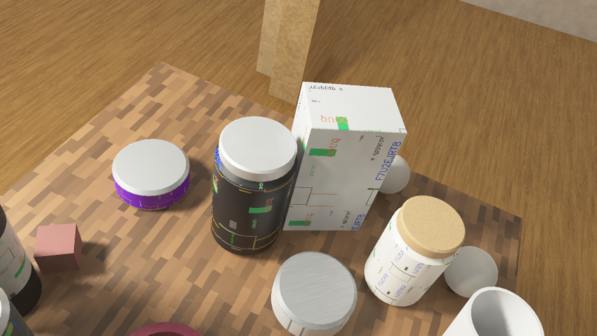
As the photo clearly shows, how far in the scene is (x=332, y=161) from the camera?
448mm

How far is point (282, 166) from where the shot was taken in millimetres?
406

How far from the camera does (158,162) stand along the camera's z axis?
52.4 cm

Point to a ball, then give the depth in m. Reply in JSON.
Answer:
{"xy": [471, 271], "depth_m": 0.484}

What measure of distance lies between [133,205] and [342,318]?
10.26 inches

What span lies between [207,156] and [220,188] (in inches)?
6.57

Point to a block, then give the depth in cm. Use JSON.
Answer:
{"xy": [58, 248], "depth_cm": 43.7}

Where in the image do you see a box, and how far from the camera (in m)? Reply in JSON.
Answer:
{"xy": [340, 154], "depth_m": 0.441}

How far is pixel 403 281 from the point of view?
0.454m

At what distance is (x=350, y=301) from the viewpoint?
1.489 feet

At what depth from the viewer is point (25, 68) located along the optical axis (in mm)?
1651

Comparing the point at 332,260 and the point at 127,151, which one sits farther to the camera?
the point at 127,151

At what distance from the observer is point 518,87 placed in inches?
84.42

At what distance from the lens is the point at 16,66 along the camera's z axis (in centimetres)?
164.9

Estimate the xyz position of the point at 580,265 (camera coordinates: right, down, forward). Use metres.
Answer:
(0.937, 0.324, 1.515)

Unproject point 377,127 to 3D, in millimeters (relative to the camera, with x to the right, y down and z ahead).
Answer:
(73, -38, 425)

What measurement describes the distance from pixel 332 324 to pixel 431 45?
6.773 feet

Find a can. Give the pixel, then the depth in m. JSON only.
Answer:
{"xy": [313, 295], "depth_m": 0.451}

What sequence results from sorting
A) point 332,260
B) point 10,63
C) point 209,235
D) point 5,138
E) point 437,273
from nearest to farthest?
point 437,273
point 332,260
point 209,235
point 5,138
point 10,63

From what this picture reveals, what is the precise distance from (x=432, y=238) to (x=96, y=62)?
1660 millimetres

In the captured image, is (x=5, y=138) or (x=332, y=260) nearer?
(x=332, y=260)
